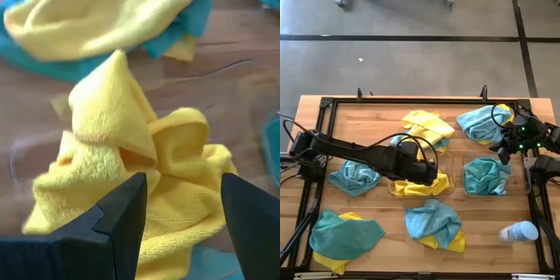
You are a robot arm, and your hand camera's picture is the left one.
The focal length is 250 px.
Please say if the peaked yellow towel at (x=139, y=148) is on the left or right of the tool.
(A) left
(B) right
A
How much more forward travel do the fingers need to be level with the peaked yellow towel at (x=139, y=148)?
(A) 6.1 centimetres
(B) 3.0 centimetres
A
